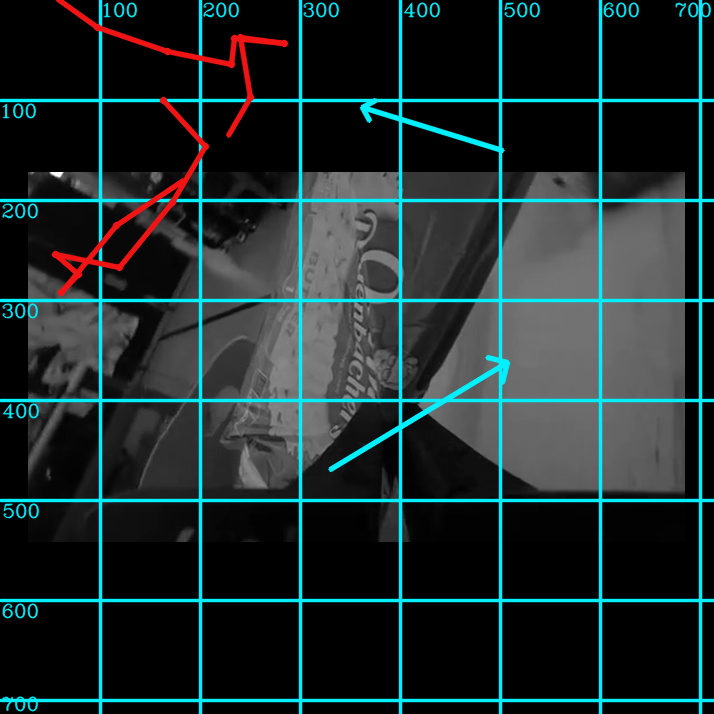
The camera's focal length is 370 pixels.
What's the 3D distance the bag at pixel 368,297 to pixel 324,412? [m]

roughly 0.046m

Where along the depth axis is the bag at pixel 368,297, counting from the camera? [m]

roughly 0.104m

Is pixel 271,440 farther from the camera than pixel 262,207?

no

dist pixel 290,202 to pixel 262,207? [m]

roughly 0.562m

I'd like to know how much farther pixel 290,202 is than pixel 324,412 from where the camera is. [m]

roughly 3.209m

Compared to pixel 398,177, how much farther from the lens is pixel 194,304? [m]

roughly 3.982m

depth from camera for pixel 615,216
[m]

roughly 0.254m

